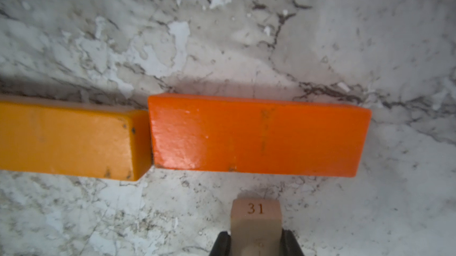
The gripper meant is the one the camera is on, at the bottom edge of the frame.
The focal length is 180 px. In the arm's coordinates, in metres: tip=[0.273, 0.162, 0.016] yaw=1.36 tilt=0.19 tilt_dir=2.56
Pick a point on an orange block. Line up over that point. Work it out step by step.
Orange block: pixel (213, 134)
Going straight down, the gripper lands at: (251, 243)
Error right in the image: about -0.016 m
Error up in the image: about 0.057 m
Image right, in the arm's axes = (cos(yaw), sin(yaw)) = (cos(1.36), sin(1.36)) = (0.209, 0.978)
Image up, in the arm's axes = (-sin(yaw), cos(yaw)) = (-0.978, 0.209)
Move = error right * image right + error up * image up = -0.016 * (0.209, 0.978) + 0.057 * (-0.978, 0.209) = (-0.059, -0.004) m
Target = tip + move = (0.273, 0.162) + (-0.059, -0.004) = (0.214, 0.158) m
Length of the move = sqrt((-0.059)^2 + (-0.004)^2) = 0.059 m
Already lined up (within 0.02 m)? 0.059 >= 0.02, so no
